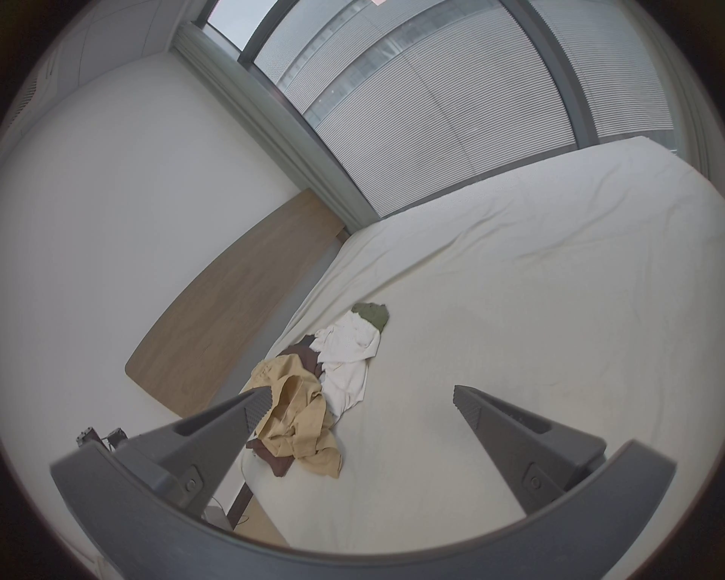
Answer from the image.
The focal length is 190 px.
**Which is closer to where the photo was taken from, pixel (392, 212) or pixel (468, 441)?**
pixel (468, 441)

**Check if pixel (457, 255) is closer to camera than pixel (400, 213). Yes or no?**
yes

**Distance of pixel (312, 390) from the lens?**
0.418 m

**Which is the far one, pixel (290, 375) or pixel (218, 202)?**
pixel (218, 202)

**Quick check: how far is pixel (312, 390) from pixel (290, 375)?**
0.061 m

